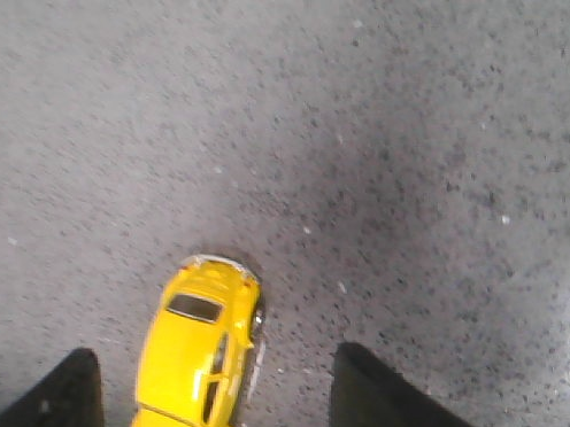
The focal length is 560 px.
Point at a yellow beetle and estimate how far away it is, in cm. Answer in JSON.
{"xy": [206, 326], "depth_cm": 24.3}
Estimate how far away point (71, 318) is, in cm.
31.9
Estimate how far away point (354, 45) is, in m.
0.258
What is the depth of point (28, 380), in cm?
33.0
